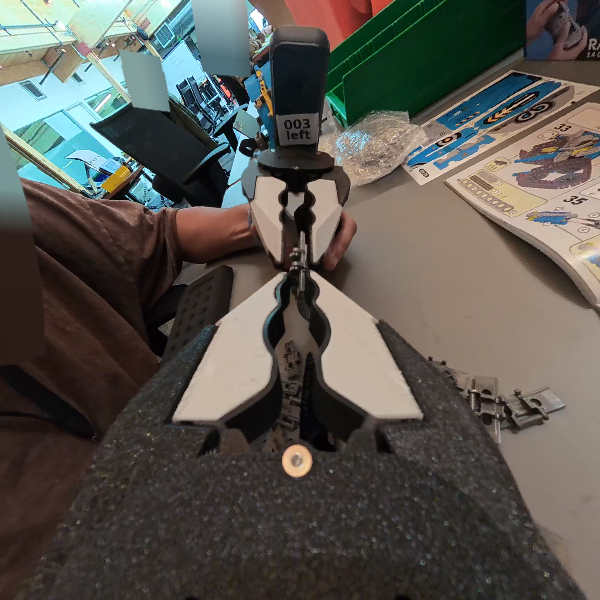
Compare the depth of the small link at (298, 259) and the open instruction booklet at (535, 201); which is closer to the camera?
(A) the open instruction booklet
(B) the small link
=> (B) the small link
Compare the depth of pixel (484, 403) and the green bin at (406, 58); which is closer to the camera?
(A) pixel (484, 403)
(B) the green bin at (406, 58)
=> (A) pixel (484, 403)
Compare the depth of pixel (59, 172) and pixel (408, 309); which is closer to the camera?
(A) pixel (59, 172)
(B) pixel (408, 309)
=> (B) pixel (408, 309)
Compare the depth of pixel (375, 255) and pixel (112, 518); which is closer to the camera?
(A) pixel (112, 518)
(B) pixel (375, 255)
=> (A) pixel (112, 518)
Compare the depth of pixel (542, 236) and pixel (369, 101); which is closer to the camera?
(A) pixel (369, 101)
(B) pixel (542, 236)
=> (B) pixel (542, 236)
